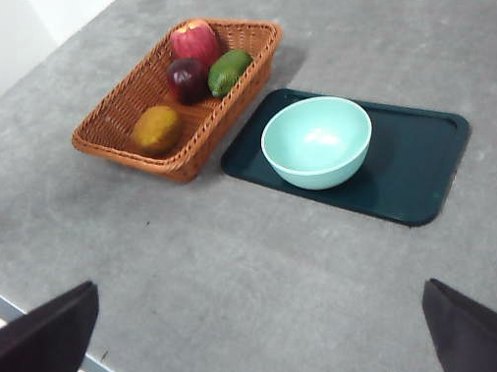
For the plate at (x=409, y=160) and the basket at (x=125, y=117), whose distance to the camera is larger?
the basket
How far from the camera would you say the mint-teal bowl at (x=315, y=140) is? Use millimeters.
around 534 millimeters
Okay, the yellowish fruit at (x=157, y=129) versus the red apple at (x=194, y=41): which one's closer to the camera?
the yellowish fruit
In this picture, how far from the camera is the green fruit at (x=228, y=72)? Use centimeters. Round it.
around 60 centimeters
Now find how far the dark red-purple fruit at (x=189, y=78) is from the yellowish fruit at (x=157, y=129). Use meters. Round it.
around 0.10 meters
